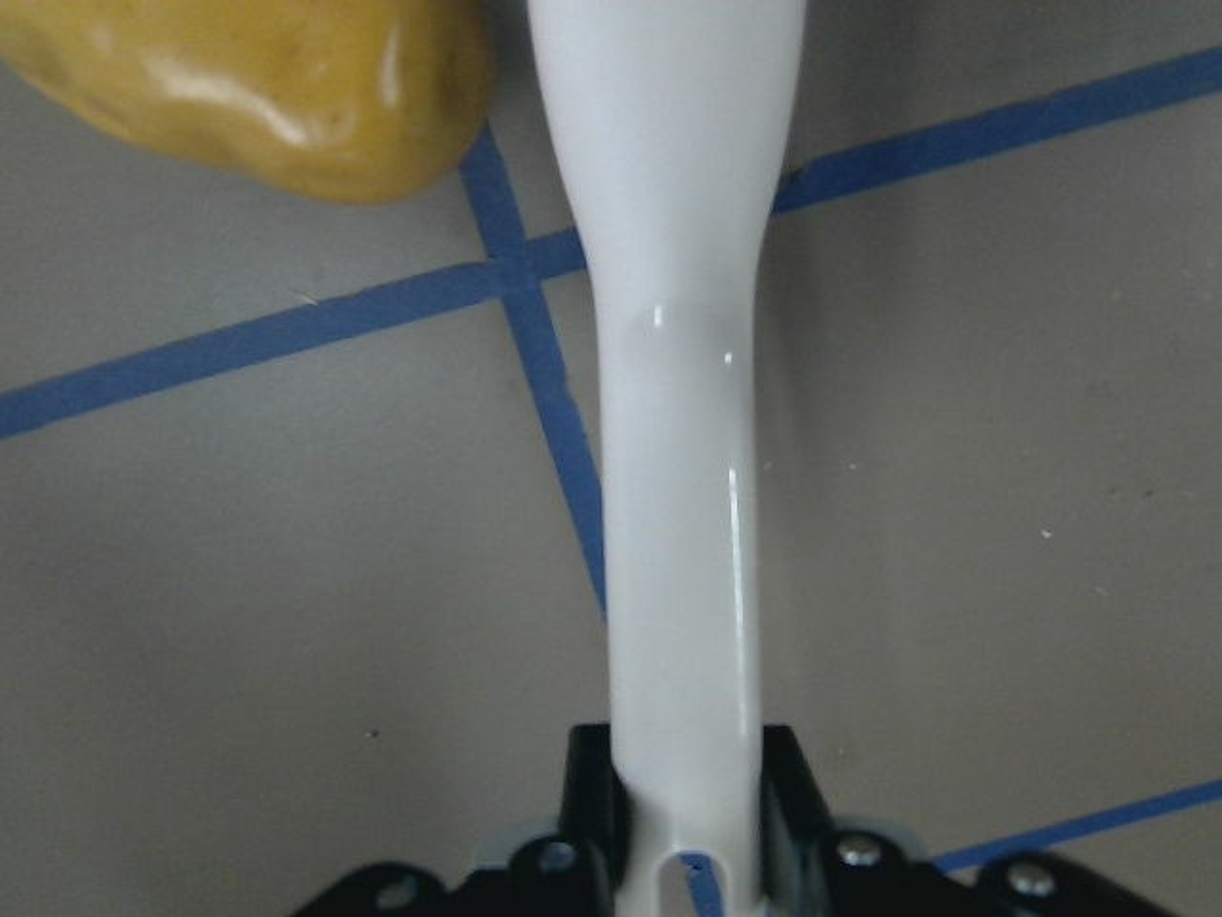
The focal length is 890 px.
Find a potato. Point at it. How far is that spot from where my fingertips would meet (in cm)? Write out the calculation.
Where the fingertips would meet: pixel (680, 780), depth ≈ 16.0 cm
Potato: pixel (270, 86), depth ≈ 13.7 cm
Forward = object depth - fingertip depth = 13.7 - 16.0 = -2.3 cm
Right of the fingertips ≈ -6.5 cm
Down from the fingertips ≈ -11.6 cm
Distance = √(forward² + right² + down²) = √((-2.3)² + (-6.5)² + (-11.6)²) = 13.5 cm
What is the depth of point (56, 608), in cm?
22.9
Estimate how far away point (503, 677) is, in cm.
25.2
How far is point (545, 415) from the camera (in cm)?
21.9
